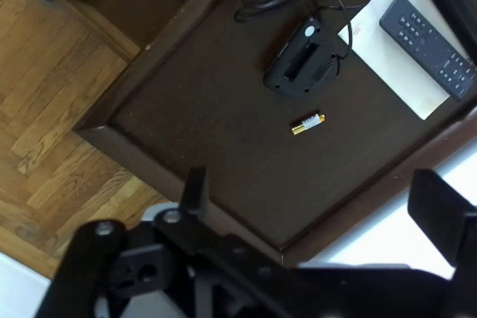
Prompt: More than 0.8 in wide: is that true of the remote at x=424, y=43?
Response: yes

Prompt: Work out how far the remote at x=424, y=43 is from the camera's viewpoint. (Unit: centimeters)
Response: approx. 47.2 cm

